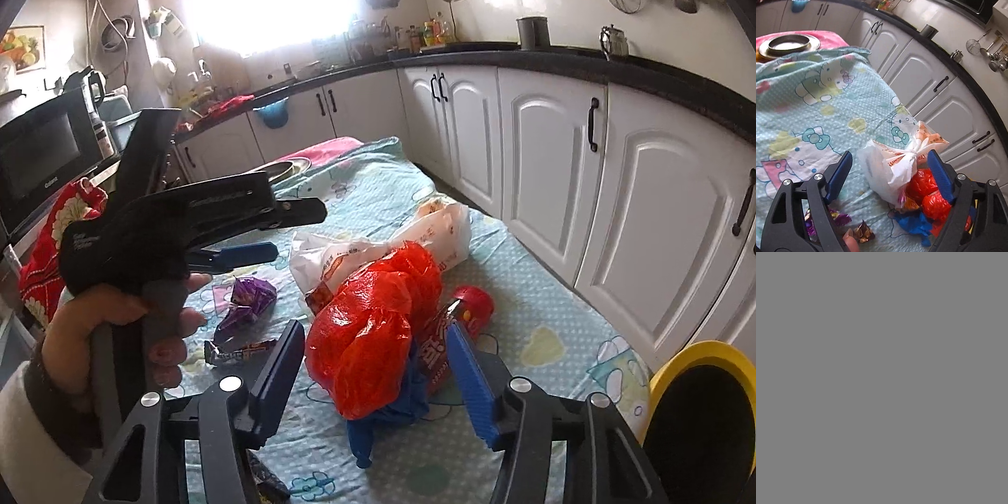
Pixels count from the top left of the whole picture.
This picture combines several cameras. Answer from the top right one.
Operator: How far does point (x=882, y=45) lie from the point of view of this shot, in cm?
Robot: ~82 centimeters.
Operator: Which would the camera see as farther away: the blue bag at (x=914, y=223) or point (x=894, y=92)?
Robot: Point (x=894, y=92).
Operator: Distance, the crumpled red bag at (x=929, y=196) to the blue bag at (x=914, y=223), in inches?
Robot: ~2 inches.
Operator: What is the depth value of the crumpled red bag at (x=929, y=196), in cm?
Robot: ~13 centimeters.
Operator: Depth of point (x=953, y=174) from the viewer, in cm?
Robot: ~7 centimeters.
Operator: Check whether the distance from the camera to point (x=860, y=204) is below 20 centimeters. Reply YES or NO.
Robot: YES.
